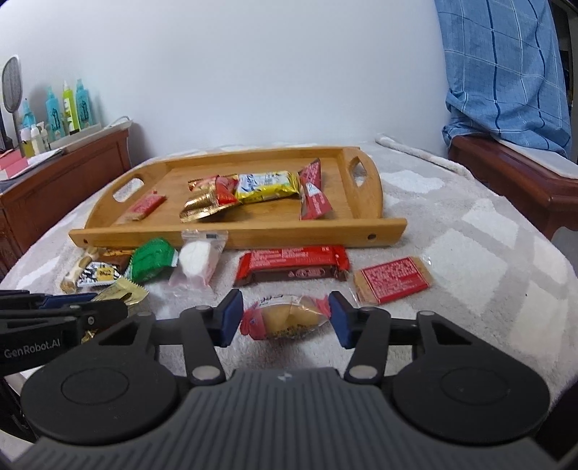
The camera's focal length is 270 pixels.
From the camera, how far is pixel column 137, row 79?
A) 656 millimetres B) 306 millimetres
A
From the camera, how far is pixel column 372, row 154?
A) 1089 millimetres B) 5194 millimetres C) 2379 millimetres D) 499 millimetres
D
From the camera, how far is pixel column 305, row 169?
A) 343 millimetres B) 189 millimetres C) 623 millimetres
A
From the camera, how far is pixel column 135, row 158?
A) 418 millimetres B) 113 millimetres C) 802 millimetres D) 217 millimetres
C
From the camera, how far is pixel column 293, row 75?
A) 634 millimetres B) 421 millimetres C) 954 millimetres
A
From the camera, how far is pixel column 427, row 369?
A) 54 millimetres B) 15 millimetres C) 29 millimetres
A
